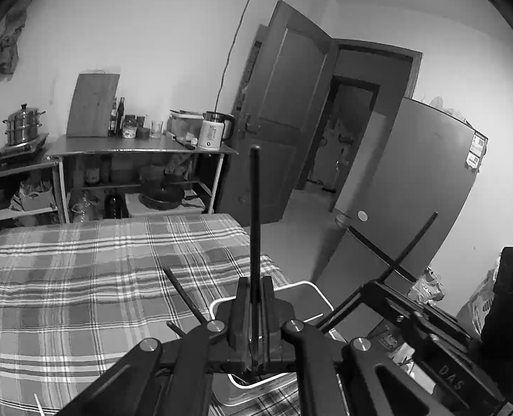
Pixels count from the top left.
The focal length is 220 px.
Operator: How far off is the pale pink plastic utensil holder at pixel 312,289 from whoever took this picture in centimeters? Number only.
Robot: 27.3
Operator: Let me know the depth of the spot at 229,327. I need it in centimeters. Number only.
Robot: 7.6
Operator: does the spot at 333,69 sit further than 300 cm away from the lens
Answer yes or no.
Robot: No
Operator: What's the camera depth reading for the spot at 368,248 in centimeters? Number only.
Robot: 100.2
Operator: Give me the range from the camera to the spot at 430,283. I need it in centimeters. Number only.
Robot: 89.0
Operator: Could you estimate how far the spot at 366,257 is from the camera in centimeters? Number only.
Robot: 100.8
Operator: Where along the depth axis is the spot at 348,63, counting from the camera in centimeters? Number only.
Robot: 249.9
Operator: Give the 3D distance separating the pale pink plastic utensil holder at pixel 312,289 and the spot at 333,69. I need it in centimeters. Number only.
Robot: 205.3
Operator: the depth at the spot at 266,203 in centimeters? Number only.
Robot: 202.1
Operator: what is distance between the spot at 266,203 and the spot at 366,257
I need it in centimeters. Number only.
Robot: 115.8
